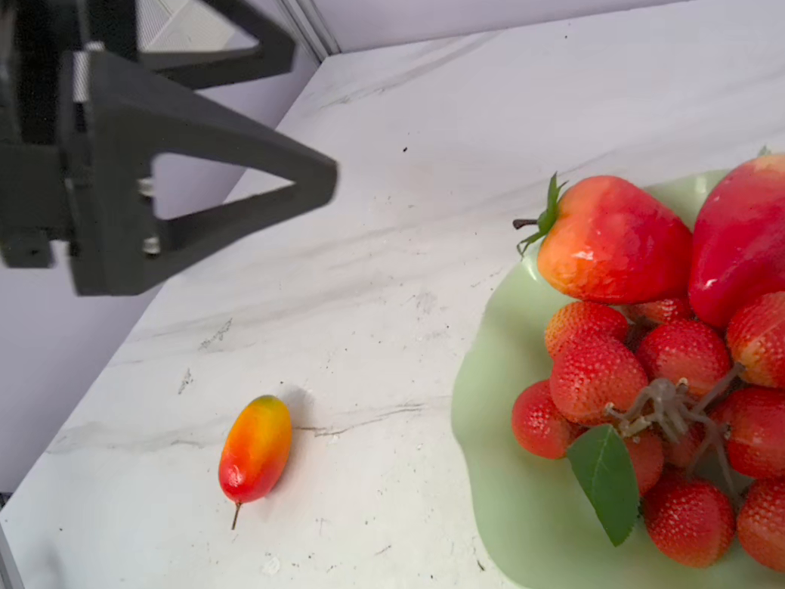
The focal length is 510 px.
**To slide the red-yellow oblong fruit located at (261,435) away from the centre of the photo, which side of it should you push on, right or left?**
Right.

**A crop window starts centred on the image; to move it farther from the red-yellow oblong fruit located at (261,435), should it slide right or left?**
Right.

